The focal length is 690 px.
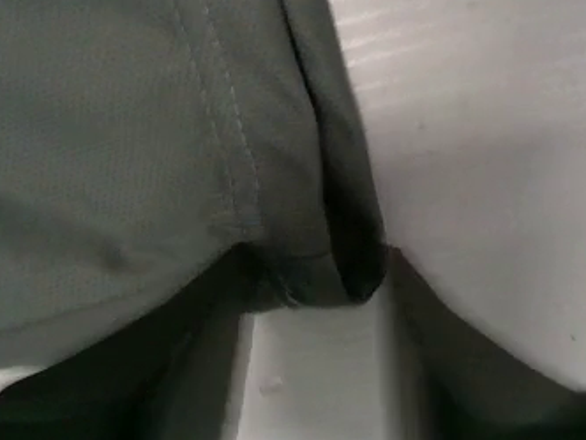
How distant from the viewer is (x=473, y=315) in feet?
0.50

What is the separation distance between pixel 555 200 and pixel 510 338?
0.114 ft

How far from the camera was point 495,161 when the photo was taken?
0.13 meters

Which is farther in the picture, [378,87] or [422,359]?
[378,87]

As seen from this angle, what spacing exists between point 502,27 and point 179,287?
0.09 m

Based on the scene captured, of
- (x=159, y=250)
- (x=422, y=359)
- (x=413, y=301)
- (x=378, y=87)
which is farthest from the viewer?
(x=159, y=250)

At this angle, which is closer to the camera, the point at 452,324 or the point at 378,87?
the point at 452,324

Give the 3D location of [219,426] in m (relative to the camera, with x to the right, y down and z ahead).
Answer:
(-0.011, 0.032, 0.111)

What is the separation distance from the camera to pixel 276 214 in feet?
0.47

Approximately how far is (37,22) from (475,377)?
0.10m

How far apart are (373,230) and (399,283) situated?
0.03 meters

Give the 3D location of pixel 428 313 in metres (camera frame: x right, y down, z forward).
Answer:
(0.020, 0.014, 0.104)

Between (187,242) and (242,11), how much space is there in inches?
2.05

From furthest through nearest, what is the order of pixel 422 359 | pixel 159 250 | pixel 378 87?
pixel 159 250 → pixel 378 87 → pixel 422 359

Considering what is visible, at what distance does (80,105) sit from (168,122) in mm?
18

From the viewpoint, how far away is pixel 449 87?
129 millimetres

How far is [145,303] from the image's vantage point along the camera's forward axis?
16.1 centimetres

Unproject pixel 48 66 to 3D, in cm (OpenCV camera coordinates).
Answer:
(-4.8, -3.0, 13.8)

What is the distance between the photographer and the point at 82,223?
0.15 meters

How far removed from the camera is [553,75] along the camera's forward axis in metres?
0.12

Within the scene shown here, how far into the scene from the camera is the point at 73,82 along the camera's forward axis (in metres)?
0.14

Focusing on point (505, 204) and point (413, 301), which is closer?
point (413, 301)

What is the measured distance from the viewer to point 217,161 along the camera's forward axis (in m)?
0.14
